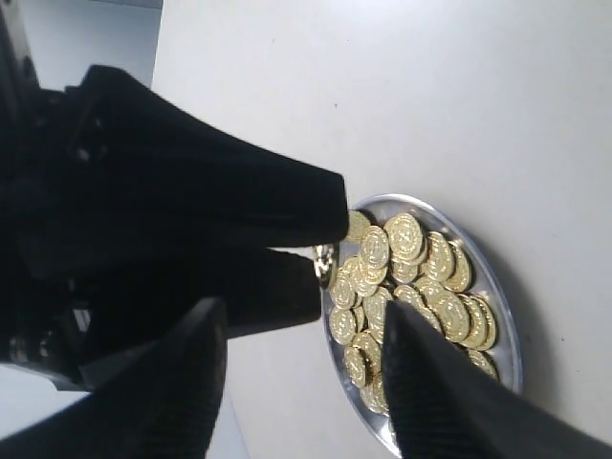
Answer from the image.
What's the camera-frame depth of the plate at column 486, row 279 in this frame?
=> 29.7 centimetres
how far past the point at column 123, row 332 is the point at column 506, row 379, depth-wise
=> 14.8 centimetres
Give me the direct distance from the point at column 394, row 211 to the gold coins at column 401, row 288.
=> 6.0 centimetres
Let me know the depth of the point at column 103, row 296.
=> 14.2 centimetres
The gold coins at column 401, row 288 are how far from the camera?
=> 36.5 centimetres
